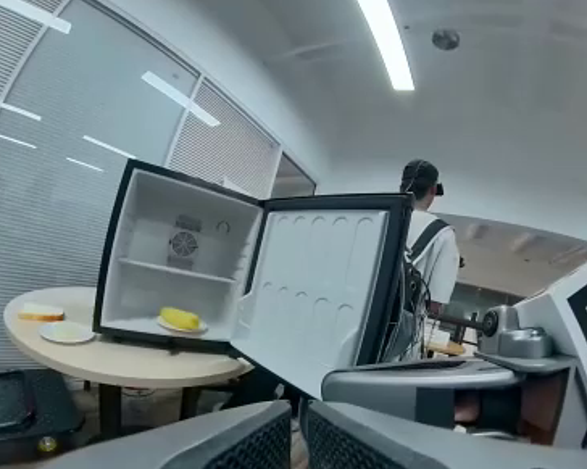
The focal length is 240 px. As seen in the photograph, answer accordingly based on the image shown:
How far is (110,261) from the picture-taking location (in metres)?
0.523

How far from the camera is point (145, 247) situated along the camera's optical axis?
735 millimetres

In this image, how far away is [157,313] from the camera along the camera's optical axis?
69.9cm

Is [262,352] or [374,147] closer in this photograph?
[262,352]

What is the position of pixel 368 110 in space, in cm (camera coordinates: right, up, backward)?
(99.4, 170.6, -313.4)

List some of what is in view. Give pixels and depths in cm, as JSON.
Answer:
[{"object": "fridge door", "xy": [318, 287], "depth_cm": 50.0}, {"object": "corn", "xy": [179, 318], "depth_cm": 61.0}]

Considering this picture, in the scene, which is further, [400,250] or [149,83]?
[149,83]

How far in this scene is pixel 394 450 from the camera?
51mm

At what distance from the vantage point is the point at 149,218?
0.746m

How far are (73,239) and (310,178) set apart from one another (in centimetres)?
254.6

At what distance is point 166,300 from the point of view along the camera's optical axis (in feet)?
2.476

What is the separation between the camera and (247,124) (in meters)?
2.172

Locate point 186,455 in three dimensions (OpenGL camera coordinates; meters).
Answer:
(-0.033, -0.064, -0.051)

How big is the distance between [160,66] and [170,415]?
2.274m

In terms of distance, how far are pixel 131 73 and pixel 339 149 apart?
2.593 m

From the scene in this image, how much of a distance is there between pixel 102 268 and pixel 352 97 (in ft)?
10.889

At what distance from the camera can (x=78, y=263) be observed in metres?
1.146

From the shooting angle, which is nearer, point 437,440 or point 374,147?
point 437,440
